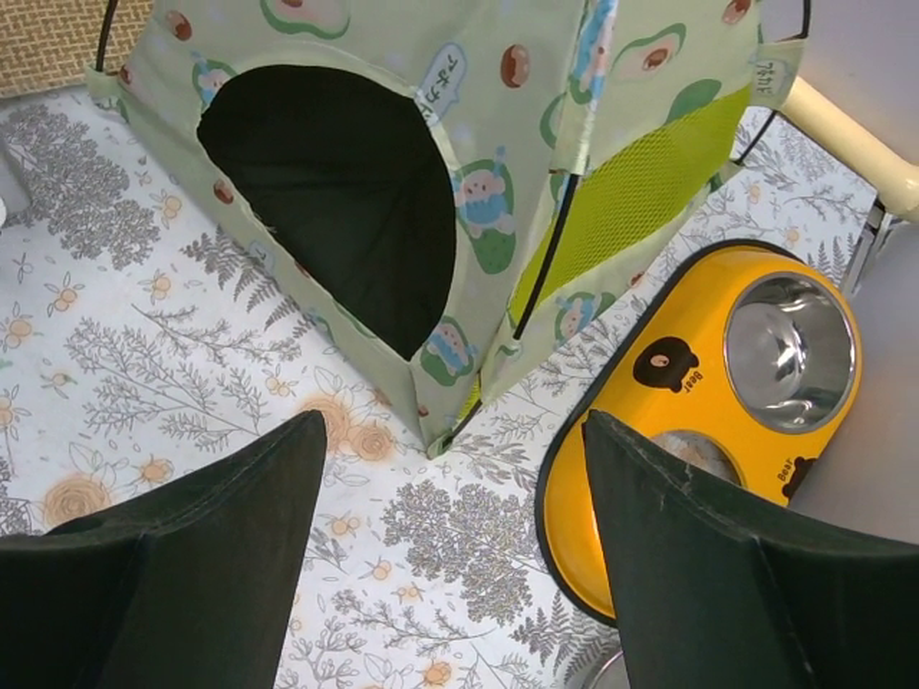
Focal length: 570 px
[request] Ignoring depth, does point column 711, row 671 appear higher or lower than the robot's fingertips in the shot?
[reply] Lower
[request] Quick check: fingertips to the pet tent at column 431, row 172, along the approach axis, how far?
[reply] 322 mm
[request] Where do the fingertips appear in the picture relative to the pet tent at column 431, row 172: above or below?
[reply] Below
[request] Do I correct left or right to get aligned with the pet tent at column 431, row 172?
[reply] Left
